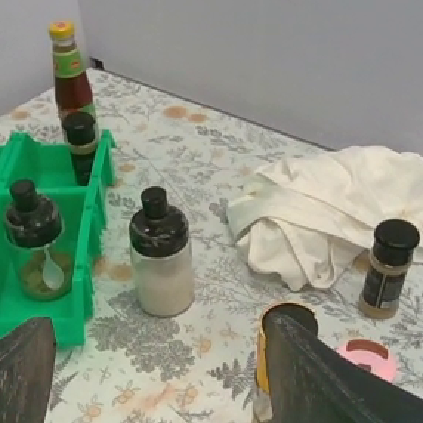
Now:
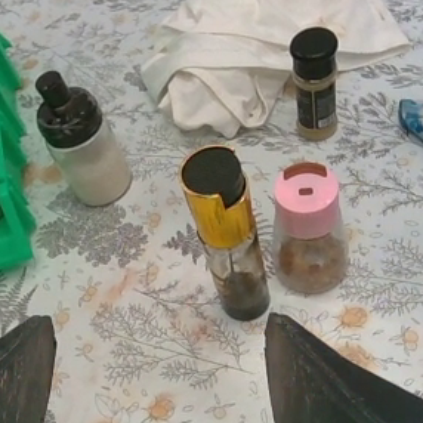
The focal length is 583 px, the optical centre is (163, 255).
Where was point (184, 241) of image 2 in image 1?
[228, 374]
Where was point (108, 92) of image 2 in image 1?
[191, 214]
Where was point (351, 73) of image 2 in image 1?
[419, 266]
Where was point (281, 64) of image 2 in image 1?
[359, 240]
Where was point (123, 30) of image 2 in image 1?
[218, 164]
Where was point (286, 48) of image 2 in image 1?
[368, 228]
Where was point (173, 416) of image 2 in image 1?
out of view
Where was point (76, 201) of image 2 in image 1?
[136, 305]
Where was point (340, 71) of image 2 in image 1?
[412, 263]
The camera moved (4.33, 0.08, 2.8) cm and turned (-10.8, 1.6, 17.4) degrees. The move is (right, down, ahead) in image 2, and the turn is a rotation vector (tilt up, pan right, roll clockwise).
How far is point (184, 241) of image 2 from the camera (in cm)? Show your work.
Same point in image 1: (228, 374)
Lens distortion: small
Corrected for the turn = (228, 374) rotated by (10.8, -1.6, -17.4) degrees = (226, 242)
Shift in x = 226 - 184 = 42 px
Pixels from centre = 226 - 163 = 63 px
Depth = (focal length * move right - pixels from centre * move ahead) / shift = (583 * 4.33 - 63 * 2.8) / 42 = (2524.39 - 176.4) / 42 = 2347.99 / 42 = 55.9 cm
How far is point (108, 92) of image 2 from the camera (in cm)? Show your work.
Same point in image 1: (191, 214)
Lens distortion: small
Corrected for the turn = (191, 214) rotated by (10.8, -1.6, -17.4) degrees = (145, 98)
Shift in x = 145 - 108 = 37 px
Pixels from centre = 145 - 163 = -18 px
Depth = (focal length * move right - pixels from centre * move ahead) / shift = (583 * 4.33 - (-18) * 2.8) / 37 = (2524.39 - (-50.4)) / 37 = 2574.79 / 37 = 69.6 cm
